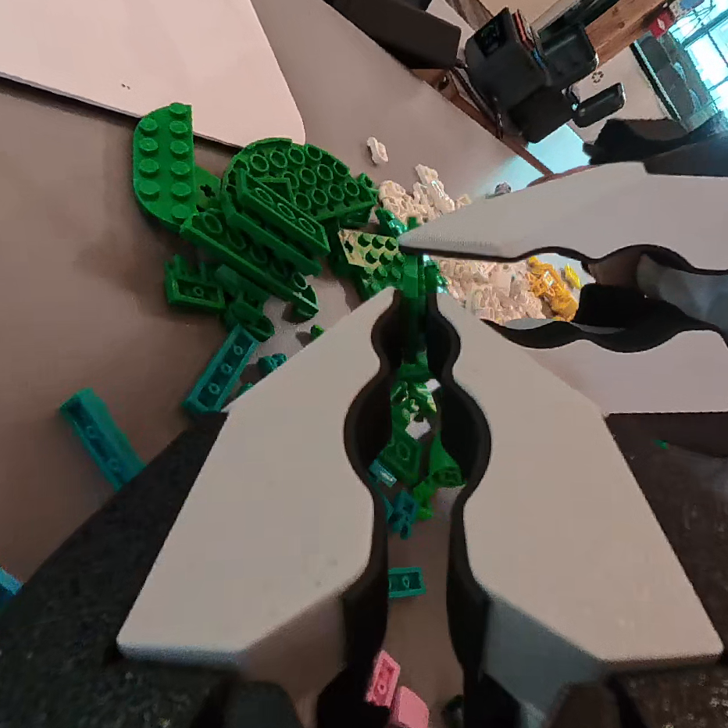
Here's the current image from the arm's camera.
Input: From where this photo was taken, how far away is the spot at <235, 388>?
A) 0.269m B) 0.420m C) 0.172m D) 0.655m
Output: C
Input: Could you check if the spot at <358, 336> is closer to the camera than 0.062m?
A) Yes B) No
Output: B
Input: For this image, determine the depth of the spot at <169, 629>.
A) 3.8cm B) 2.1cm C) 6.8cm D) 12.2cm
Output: C
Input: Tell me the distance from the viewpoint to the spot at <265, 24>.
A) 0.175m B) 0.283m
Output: B
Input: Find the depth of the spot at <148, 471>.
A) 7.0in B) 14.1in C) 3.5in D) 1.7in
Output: C
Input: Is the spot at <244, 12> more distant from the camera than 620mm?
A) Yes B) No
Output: B
